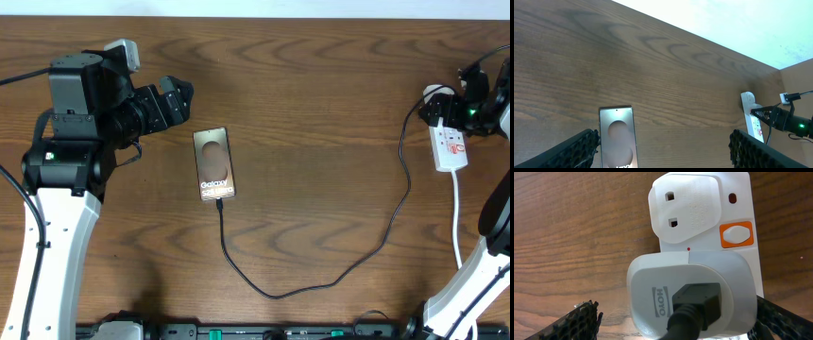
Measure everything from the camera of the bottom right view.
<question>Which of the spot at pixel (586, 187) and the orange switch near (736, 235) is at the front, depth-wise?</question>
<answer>the orange switch near (736, 235)</answer>
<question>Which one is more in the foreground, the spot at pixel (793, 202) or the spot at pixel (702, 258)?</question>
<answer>the spot at pixel (702, 258)</answer>
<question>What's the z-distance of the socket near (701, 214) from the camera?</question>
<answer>98 mm</answer>
